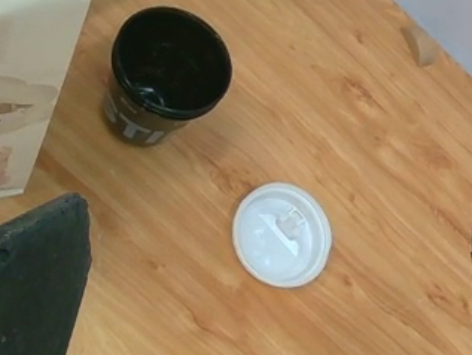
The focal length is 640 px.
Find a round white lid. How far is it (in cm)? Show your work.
Location: (283, 234)
Endpoints: (282, 182), (282, 287)
Apparent size = 287 − 182 = 105 px
Physical size ≈ 9.2 cm
Depth = focal length × physical size / apparent size = 640 × 9.2 / 105 = 56.1 cm
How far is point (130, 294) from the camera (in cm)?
49.2
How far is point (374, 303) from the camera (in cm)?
59.8
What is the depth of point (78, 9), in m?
0.277
